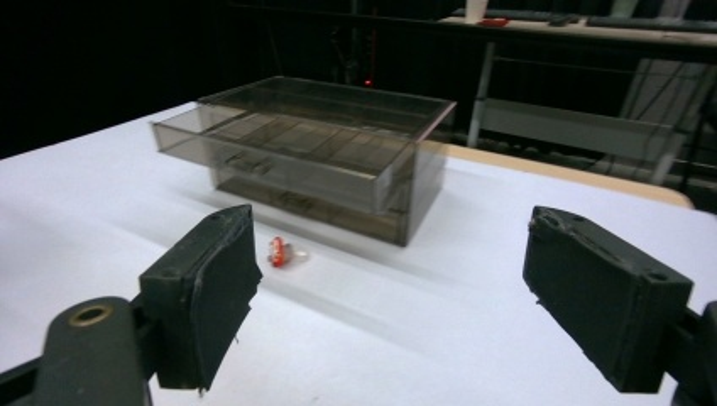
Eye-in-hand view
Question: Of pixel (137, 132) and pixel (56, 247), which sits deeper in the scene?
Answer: Pixel (137, 132).

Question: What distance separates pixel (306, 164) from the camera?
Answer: 26.6 cm.

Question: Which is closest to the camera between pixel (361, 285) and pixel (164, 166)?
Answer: Pixel (361, 285).

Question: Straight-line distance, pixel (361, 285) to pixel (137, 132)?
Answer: 46.7 cm.

